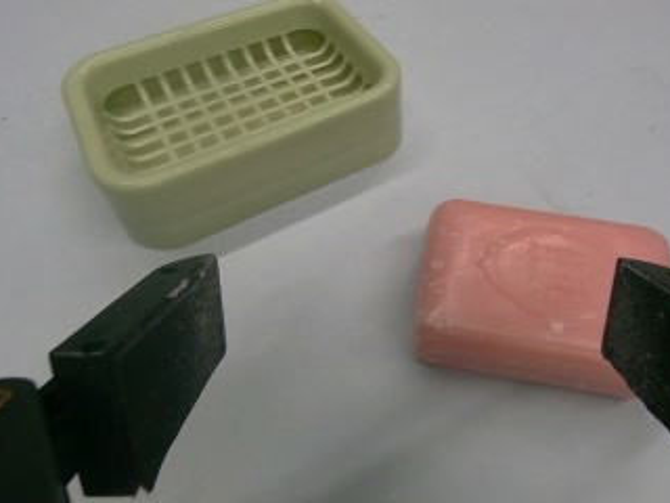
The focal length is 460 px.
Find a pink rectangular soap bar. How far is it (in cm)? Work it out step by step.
Location: (520, 265)
Opposite edges: (526, 378), (555, 215)
Size in the image = √((555 − 526)² + (378 − 215)²) = 166 px
Actual size ≈ 5.1 cm
Depth = focal length × actual size ÷ size in the image = 460 × 5.1 ÷ 166 = 14.1 cm
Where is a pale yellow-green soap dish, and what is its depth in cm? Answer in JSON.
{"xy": [233, 110], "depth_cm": 19.0}
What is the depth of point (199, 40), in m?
0.20
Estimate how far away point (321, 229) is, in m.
0.18
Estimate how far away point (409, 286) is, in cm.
16.5
